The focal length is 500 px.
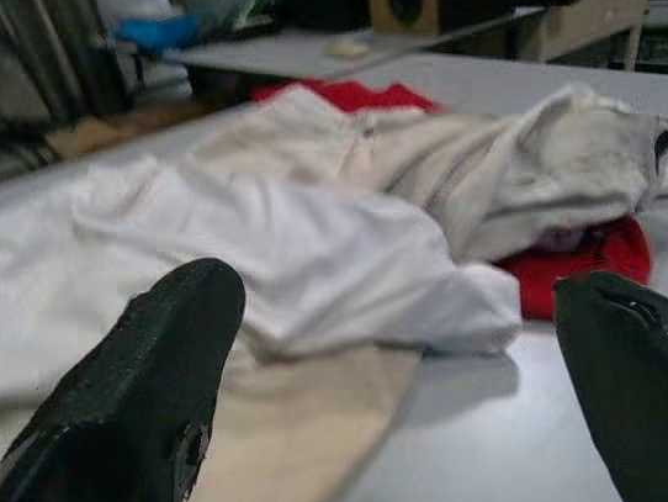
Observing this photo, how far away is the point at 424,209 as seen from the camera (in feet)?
1.046

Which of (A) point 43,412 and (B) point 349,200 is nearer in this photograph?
(A) point 43,412

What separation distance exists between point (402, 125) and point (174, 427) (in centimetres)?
35.7

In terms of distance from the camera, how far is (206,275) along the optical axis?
88mm

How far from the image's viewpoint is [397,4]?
42.37 inches

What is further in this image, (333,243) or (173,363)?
(333,243)

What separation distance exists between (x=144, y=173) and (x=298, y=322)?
0.910ft

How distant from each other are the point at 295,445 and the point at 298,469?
12 millimetres

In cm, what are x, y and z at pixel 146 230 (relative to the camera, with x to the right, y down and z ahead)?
(-12.8, -1.4, 35.0)

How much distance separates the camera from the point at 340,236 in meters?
0.297

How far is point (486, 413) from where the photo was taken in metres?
0.253

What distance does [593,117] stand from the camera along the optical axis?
0.328m

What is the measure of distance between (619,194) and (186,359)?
0.317 metres

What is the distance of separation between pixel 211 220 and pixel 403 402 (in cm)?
17.4

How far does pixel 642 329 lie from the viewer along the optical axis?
0.071 m

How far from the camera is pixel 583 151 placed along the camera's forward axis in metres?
0.321

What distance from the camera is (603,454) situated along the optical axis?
8.3cm

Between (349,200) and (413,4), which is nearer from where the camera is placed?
(349,200)

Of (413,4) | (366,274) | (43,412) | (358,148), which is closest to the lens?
(43,412)

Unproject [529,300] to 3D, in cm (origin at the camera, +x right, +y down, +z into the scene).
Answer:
(11.8, 3.0, 29.9)

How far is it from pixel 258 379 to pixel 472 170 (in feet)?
0.596

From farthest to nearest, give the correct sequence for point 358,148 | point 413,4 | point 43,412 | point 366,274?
point 413,4
point 358,148
point 366,274
point 43,412

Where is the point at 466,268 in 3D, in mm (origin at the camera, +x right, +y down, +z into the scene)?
(76, 10, 285)
